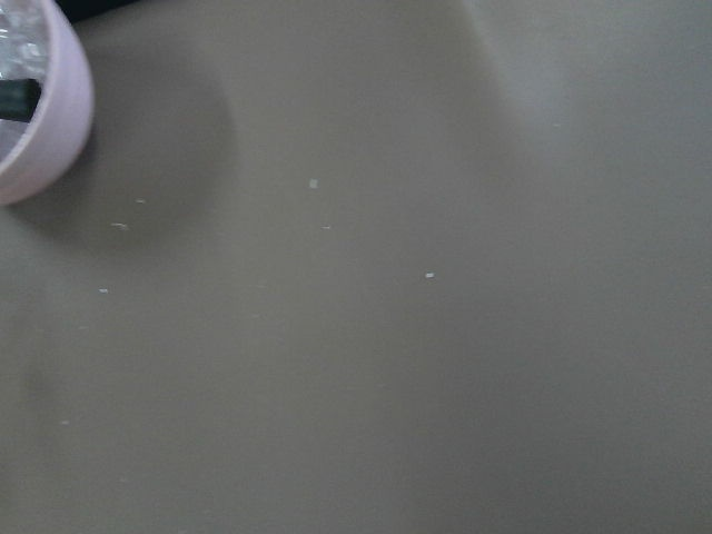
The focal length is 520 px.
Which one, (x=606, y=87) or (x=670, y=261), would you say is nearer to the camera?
(x=670, y=261)

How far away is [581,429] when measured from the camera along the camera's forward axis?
1.215 feet

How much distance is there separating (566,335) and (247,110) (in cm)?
32.1

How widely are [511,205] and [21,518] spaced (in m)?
0.488

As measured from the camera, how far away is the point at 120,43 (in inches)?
19.12

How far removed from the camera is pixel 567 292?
38.5cm

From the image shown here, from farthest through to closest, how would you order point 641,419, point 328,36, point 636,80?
point 328,36 → point 636,80 → point 641,419

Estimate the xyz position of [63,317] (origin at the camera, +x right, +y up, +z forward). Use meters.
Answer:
(-0.261, -0.042, 0.461)

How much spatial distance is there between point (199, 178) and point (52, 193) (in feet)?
0.483

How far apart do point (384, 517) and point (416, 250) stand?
20.4 cm

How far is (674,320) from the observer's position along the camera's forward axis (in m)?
0.369

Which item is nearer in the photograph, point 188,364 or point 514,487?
point 514,487

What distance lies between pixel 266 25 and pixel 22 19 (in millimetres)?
193

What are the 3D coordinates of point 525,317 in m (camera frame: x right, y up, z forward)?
(0.127, -0.036, 0.388)

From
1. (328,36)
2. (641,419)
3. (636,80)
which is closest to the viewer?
(641,419)

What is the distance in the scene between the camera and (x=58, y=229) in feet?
1.553

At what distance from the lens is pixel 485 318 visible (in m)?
0.393

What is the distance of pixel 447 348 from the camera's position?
0.396m

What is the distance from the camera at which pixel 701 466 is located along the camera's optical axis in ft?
1.157

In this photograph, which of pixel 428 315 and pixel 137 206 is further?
pixel 137 206

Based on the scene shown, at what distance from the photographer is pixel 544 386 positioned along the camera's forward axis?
0.379 meters

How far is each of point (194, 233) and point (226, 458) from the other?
19.0 centimetres

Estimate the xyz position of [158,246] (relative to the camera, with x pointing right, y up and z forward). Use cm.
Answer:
(-17.3, 2.1, 45.3)
